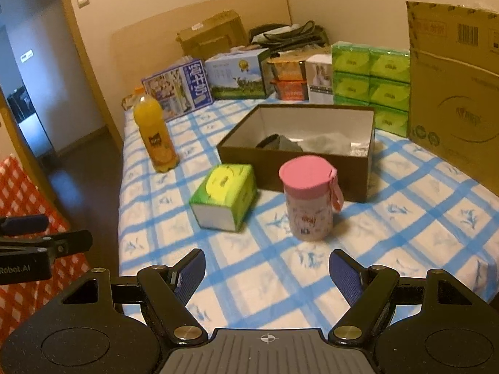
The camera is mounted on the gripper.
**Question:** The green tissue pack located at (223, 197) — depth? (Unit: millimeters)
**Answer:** Around 532 millimeters.

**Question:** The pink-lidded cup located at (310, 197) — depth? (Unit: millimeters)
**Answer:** Around 443 millimeters.

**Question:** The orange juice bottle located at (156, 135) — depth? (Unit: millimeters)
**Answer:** Around 744 millimeters.

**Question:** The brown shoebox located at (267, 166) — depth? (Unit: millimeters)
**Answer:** Around 595 millimeters.

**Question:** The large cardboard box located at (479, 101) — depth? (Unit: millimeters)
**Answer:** Around 429 millimeters.

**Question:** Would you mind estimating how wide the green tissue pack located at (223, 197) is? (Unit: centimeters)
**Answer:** Around 13.7 centimeters.

